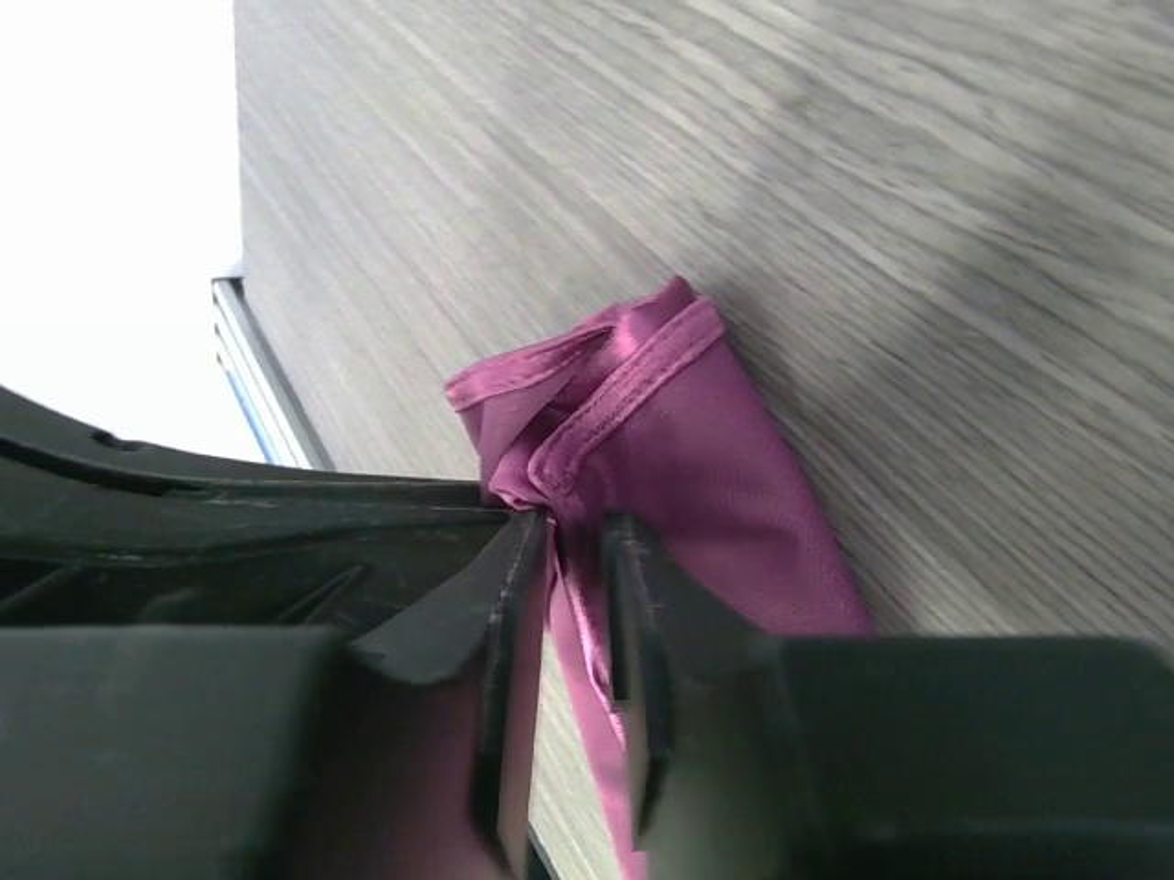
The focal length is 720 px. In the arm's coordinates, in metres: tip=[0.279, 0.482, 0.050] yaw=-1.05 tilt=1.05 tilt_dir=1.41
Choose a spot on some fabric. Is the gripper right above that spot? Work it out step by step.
Fabric: at (633, 413)
Spot straight below the gripper: (576, 525)
Error right in the image ≈ 0.012 m
Error up in the image ≈ 0.027 m
Image right, in the arm's axes = (cos(yaw), sin(yaw)) = (cos(-1.05), sin(-1.05)) = (0.498, -0.867)
Image up, in the arm's axes = (-sin(yaw), cos(yaw)) = (0.867, 0.498)
Move = error right · image right + error up · image up = 0.012 · (0.498, -0.867) + 0.027 · (0.867, 0.498) = (0.029, 0.003) m
Target = tip + move = (0.279, 0.482) + (0.029, 0.003) = (0.308, 0.485) m
Length of the move = √(0.029² + 0.003²) = 0.029 m
Lined up (within 0.02 m)? 0.029 ≥ 0.02, so no
